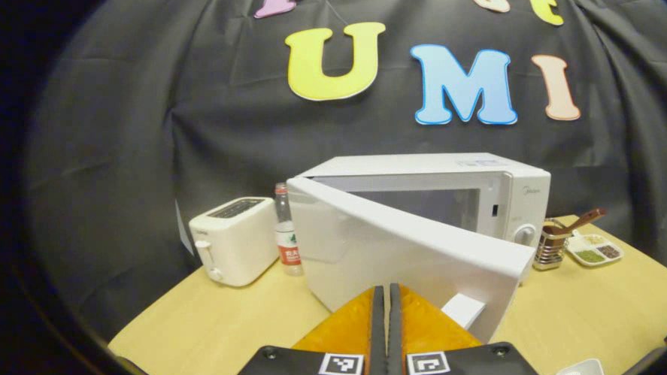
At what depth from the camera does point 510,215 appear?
12.09 inches

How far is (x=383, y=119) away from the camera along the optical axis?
714mm

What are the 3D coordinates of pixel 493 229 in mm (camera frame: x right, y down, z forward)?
(274, 89, 346)

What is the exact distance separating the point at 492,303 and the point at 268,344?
37.8 cm

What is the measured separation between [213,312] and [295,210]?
335 millimetres

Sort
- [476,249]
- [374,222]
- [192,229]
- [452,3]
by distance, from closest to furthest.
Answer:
1. [476,249]
2. [374,222]
3. [192,229]
4. [452,3]

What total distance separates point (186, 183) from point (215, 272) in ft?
1.797

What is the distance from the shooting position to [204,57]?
77.7cm

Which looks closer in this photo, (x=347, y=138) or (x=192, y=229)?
(x=192, y=229)

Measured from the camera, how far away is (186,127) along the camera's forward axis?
2.658 ft

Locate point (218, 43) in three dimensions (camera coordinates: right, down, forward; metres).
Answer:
(-0.538, -0.667, 0.764)

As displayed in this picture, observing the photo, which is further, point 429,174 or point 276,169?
point 276,169

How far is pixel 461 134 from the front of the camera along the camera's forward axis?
26.51 inches

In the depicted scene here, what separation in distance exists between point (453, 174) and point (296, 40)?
0.765 meters

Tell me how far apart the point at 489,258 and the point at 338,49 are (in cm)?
83.2

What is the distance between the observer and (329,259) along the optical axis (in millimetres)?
287

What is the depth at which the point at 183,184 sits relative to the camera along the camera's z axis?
2.813ft

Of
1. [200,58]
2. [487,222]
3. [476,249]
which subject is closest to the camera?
[476,249]

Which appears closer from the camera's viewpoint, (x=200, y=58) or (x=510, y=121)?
(x=510, y=121)

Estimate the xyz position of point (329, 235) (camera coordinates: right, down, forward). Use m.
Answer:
(-0.006, 0.061, 0.267)

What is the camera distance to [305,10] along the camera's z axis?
70.1 centimetres

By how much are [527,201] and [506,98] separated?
22.06 inches

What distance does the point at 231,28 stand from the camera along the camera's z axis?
0.752m
